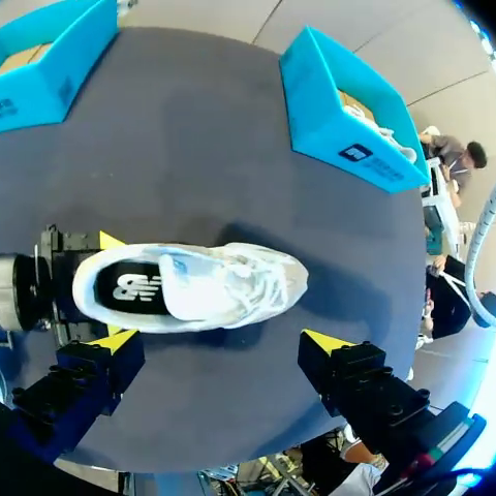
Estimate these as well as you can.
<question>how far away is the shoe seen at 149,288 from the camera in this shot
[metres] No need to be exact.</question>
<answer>That's 0.24 metres.</answer>
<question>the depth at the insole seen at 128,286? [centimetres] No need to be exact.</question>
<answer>23 centimetres.</answer>
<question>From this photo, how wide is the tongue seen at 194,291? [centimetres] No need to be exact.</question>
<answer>roughly 6 centimetres</answer>
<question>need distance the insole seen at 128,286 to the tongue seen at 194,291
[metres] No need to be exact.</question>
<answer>Best guess: 0.09 metres.</answer>
